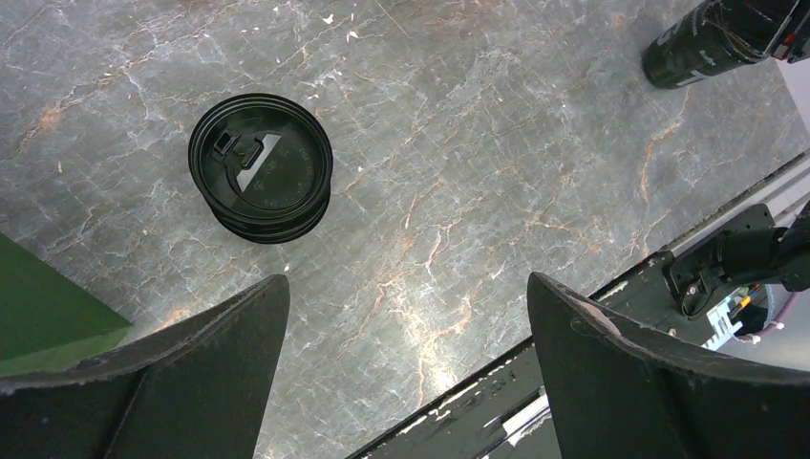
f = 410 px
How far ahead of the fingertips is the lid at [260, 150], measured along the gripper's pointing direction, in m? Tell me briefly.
Around 0.146 meters to go.
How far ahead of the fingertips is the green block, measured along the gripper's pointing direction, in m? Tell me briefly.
Around 0.017 meters to go.
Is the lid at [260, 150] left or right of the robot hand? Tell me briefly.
Left for the lid at [260, 150].
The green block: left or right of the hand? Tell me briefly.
left
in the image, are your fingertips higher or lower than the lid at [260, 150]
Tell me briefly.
In the image, the fingertips appear lower than the lid at [260, 150].
